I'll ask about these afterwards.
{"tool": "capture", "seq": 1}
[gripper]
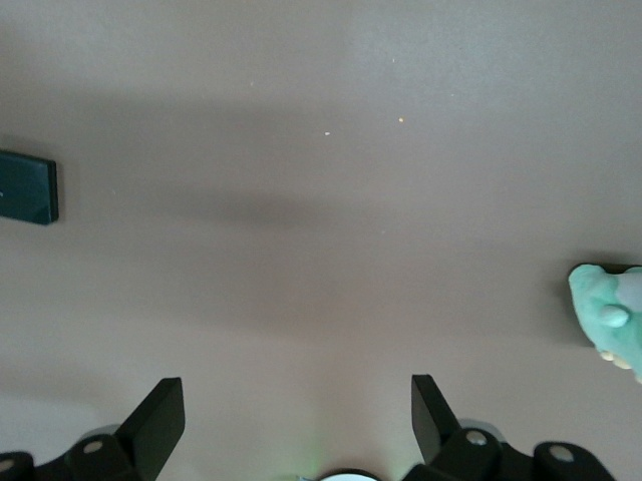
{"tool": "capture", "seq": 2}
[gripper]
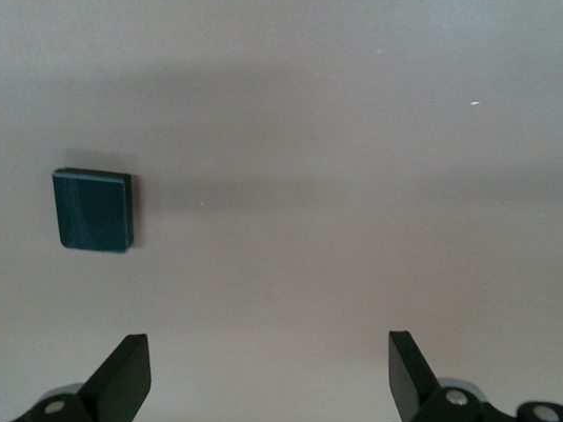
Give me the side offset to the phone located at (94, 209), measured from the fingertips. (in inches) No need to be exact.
7 left
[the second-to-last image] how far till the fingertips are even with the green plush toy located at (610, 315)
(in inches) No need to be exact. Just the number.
9
